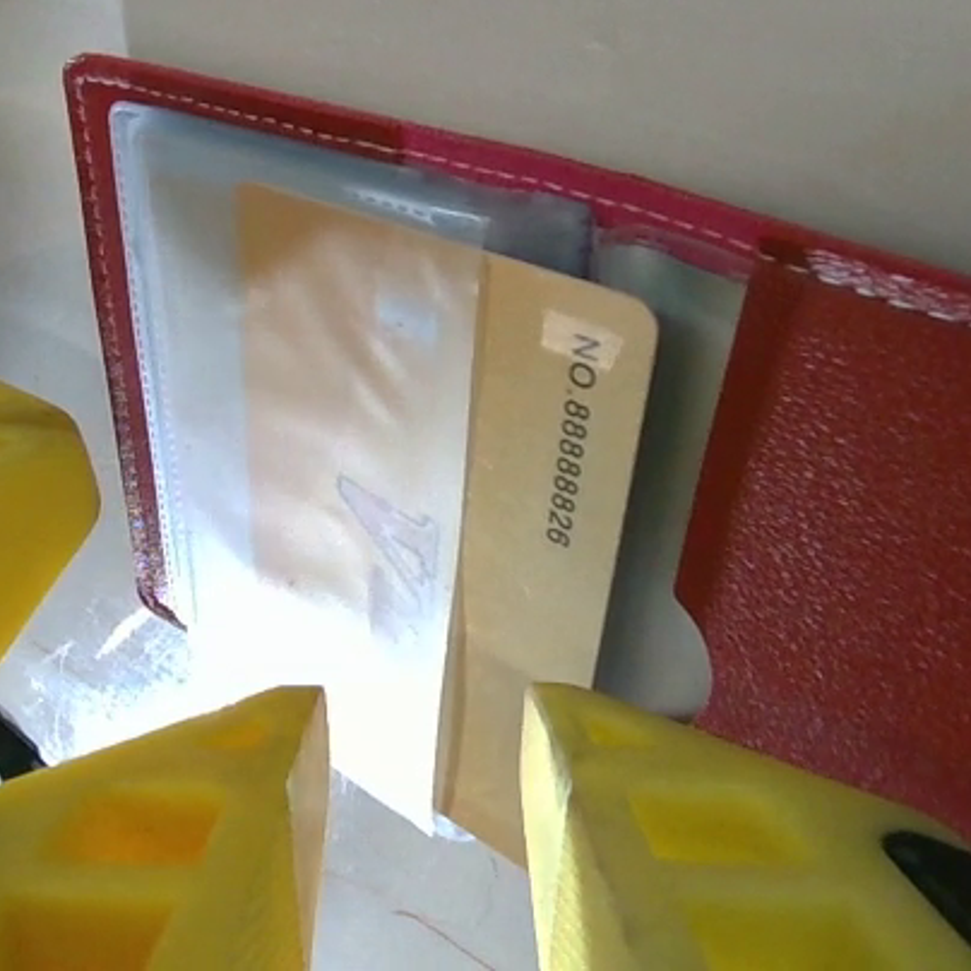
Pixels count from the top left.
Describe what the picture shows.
A gripper's yellow fingers are in front of an open red card holder with a gold card partly sticking out of a clear plastic sleeve, on a pale surface.
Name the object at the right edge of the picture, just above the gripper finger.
A wallet or card holder
Distance of the card holder seen at <948, 541> from the gripper fingertips? Round it.
It measures 5cm.
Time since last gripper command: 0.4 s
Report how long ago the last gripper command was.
0.4 seconds
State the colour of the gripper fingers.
Yellow
